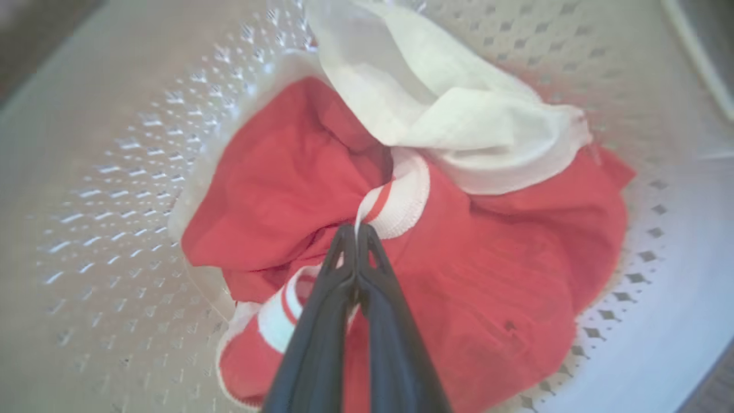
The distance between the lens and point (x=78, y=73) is 7.7 inches.
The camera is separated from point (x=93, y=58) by 7.7 inches.
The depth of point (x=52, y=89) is 7.8 inches.
